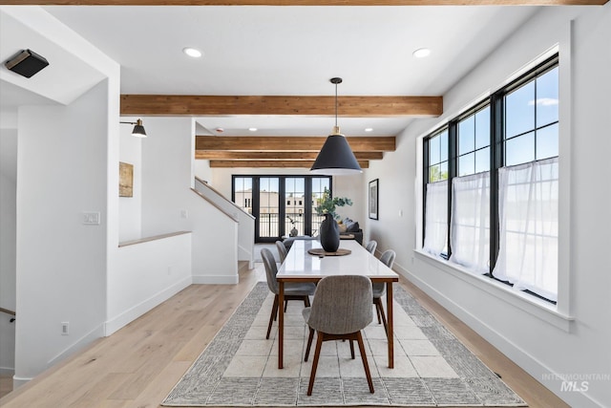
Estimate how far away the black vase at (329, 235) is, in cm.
302.9
